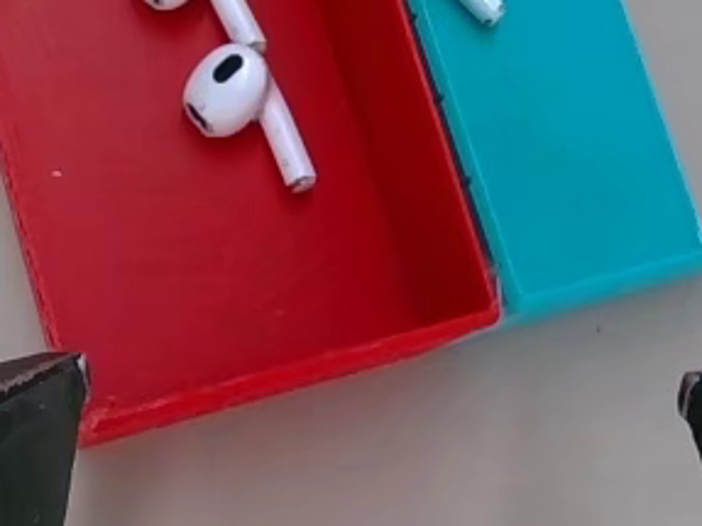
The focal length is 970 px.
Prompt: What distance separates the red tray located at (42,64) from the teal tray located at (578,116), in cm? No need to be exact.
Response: I get 12cm.

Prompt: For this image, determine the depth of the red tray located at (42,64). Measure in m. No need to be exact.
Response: It's 0.19m away.

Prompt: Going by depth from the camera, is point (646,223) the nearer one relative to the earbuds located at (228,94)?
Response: No.

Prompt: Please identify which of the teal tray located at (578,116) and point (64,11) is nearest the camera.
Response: Point (64,11) is nearer.

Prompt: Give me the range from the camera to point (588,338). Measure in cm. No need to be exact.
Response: Looks like 21cm.

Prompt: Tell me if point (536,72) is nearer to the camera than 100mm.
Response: No.

